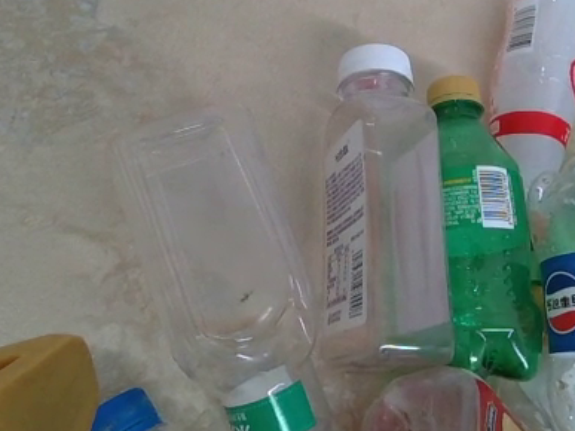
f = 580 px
Suppose the image is mirrored so that its left and right trade places. Is the white-capped bottle located at (537, 73) then on the right or left side?
left
Seen from the wrist camera, if a straight sideways move brings the gripper against the green bottle located at (498, 317), which side of the green bottle located at (498, 317), left or right, stays untouched?
right
If I crop the image to keep only what lies left of the gripper, will the barcode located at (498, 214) still be in the crop?
no
